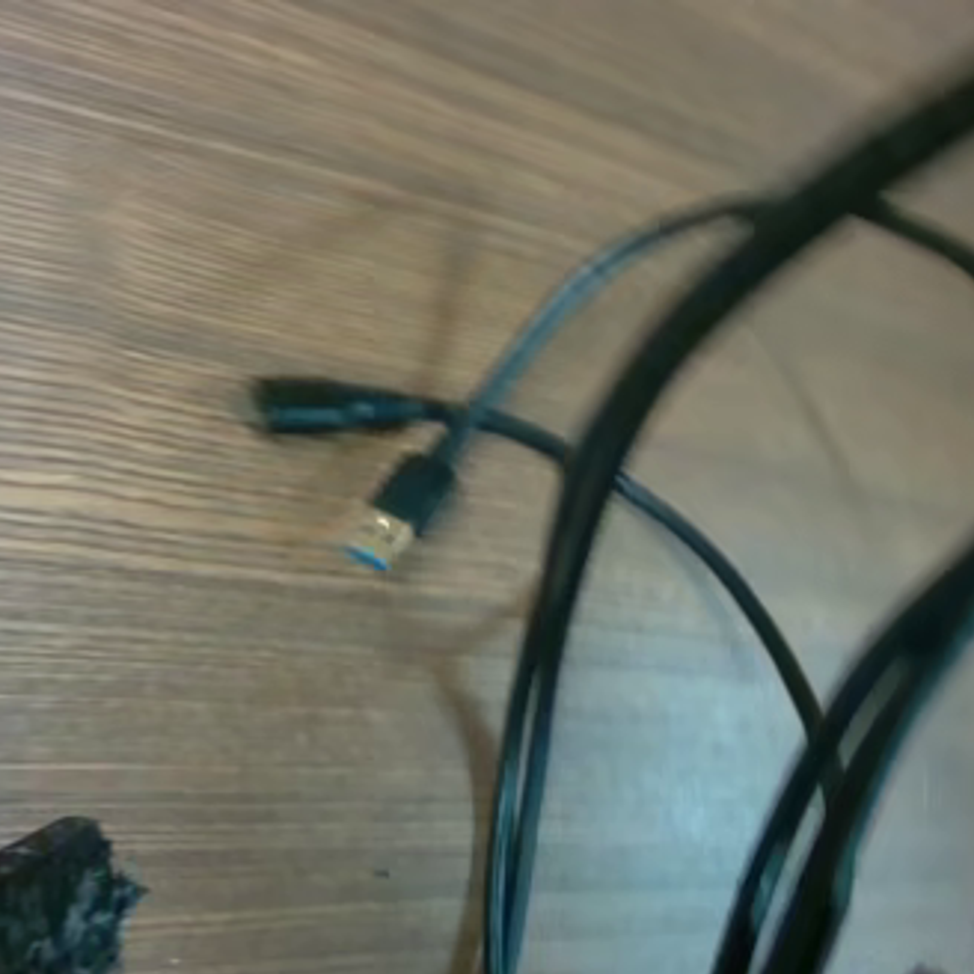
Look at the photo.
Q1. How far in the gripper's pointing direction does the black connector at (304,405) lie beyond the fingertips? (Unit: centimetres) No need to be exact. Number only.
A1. 16

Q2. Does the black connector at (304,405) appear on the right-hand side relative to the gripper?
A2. no

